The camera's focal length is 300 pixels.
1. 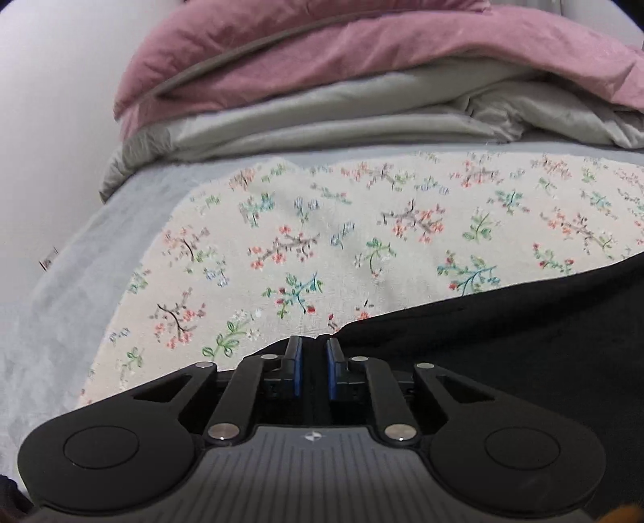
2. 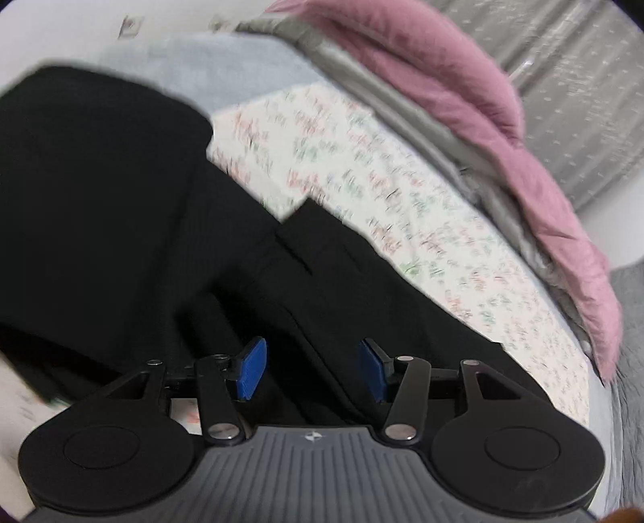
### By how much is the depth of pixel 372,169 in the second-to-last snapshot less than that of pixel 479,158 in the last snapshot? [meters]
0.285

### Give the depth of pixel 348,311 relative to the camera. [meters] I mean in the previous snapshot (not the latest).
0.189

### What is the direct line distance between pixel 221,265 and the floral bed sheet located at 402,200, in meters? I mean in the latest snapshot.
0.319

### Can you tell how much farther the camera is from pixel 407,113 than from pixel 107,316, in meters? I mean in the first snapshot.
0.092

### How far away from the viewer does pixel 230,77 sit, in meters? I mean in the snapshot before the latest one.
0.369

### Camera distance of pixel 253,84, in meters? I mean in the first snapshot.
0.363

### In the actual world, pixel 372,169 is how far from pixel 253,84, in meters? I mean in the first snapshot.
0.231

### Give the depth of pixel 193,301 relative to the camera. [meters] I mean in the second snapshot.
0.200

